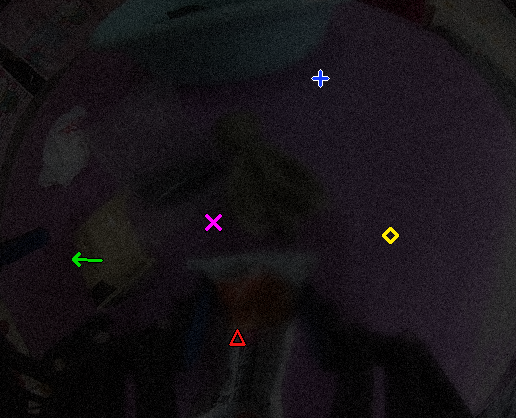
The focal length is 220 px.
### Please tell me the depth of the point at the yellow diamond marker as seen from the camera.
12.9 centimeters

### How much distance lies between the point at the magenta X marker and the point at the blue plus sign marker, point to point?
16.3 centimeters

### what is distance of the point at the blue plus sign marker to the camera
17.8 centimeters

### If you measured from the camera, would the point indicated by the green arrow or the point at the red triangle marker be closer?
The point at the red triangle marker

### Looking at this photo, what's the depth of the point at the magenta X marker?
15.0 centimeters

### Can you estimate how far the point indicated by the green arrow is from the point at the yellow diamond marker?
27.4 centimeters

